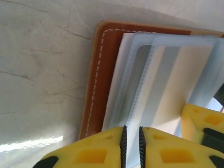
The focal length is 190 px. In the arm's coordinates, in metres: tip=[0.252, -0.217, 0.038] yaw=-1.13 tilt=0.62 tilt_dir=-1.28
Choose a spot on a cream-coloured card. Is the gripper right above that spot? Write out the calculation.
Cream-coloured card: at (182, 79)
Where the gripper would land: (120, 121)
Error right in the image ≈ 0.046 m
Error up in the image ≈ 0.009 m
Image right, in the arm's axes = (cos(yaw), sin(yaw)) = (cos(-1.13), sin(-1.13)) = (0.427, -0.904)
Image up, in the arm's axes = (-sin(yaw), cos(yaw)) = (0.904, 0.427)
Move = error right × image right + error up × image up = 0.046 × (0.427, -0.904) + 0.009 × (0.904, 0.427) = (0.028, -0.038) m
Goal = tip + move = (0.252, -0.217) + (0.028, -0.038) = (0.280, -0.255) m
Distance to move = √(0.028² + (-0.038)²) = 0.047 m
Lined up (within 0.02 m)? 0.047 ≥ 0.02, so no
